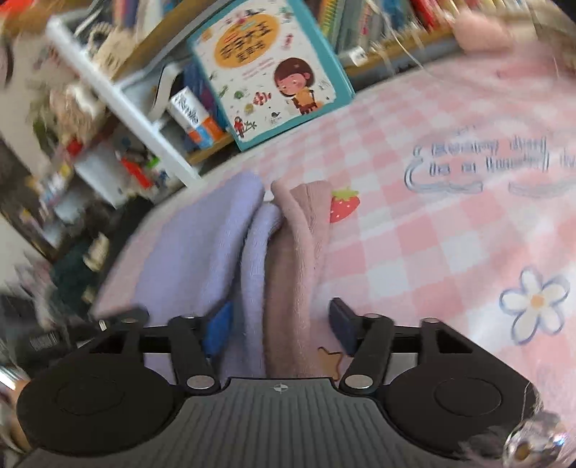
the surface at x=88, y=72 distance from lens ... 40 centimeters
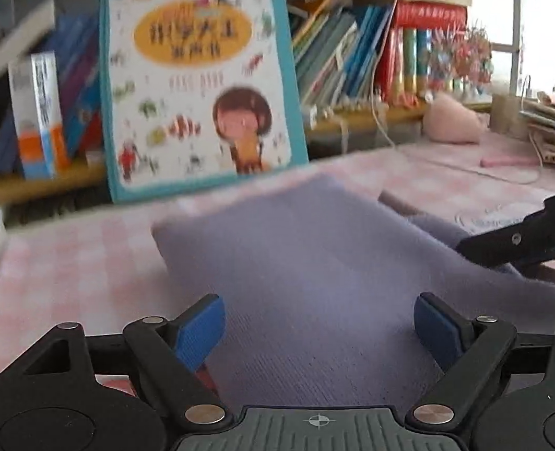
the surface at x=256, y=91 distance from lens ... 46 centimeters
